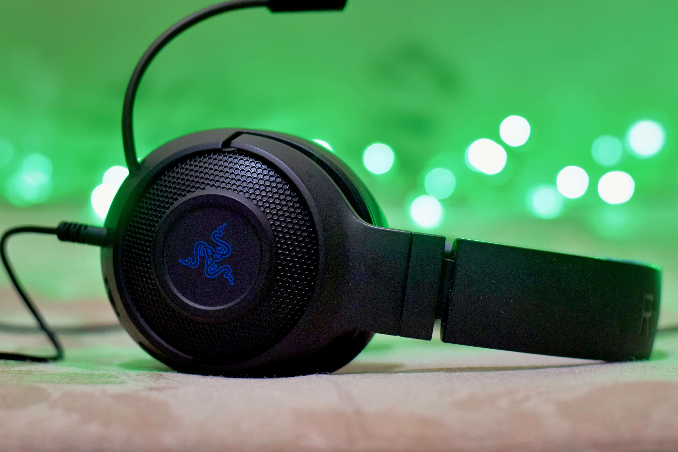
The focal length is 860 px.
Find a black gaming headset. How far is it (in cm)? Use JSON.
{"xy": [327, 258], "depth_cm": 29.2}
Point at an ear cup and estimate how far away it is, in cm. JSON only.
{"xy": [223, 256], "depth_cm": 29.6}
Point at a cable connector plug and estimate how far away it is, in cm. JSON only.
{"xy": [82, 233], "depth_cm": 31.9}
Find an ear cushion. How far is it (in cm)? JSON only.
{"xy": [366, 213], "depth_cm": 30.6}
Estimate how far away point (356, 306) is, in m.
0.29
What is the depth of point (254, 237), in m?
0.29
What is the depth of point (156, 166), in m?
0.31
